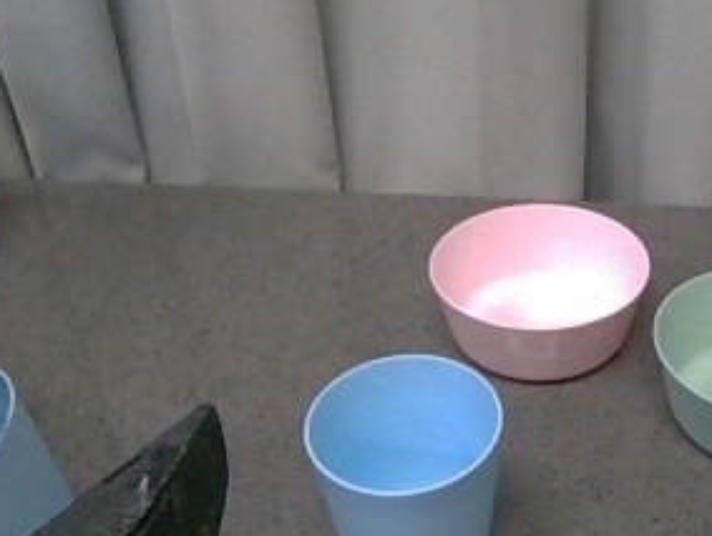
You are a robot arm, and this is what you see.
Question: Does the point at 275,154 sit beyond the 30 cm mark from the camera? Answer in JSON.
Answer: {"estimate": true}

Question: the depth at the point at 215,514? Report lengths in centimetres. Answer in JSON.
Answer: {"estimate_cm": 10.2}

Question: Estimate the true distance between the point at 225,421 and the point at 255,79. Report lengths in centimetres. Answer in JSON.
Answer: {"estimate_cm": 25.5}

